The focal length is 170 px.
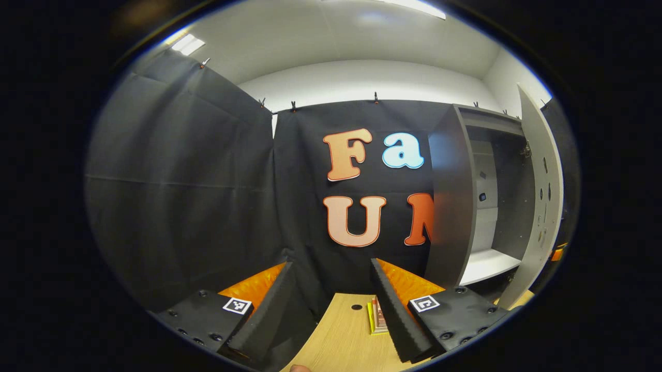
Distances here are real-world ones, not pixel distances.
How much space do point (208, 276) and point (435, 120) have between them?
1452 mm

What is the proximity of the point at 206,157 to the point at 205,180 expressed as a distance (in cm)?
10.2

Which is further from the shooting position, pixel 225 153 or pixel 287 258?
pixel 287 258

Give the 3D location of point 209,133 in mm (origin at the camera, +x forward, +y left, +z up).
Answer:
(509, 494, 254)

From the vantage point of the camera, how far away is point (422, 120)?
0.82 metres

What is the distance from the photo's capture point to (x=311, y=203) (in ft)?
3.18

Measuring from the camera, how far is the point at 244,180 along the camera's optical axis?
2.354ft

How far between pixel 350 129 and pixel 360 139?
0.09 metres

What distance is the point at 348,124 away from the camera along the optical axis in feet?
3.10

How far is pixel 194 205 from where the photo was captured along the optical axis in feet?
1.42

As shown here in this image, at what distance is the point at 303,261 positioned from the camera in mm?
919

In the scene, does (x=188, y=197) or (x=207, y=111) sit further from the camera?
(x=207, y=111)

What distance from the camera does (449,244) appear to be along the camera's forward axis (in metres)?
0.45

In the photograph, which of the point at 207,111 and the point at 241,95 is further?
the point at 241,95

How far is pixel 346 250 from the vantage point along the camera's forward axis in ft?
2.90

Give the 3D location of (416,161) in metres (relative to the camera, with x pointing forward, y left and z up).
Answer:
(0.806, -0.465, 0.159)

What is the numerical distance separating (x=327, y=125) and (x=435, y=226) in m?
0.89

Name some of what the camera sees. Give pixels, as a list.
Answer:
- pale wood-grain table (341, 336)
- white shelf (486, 264)
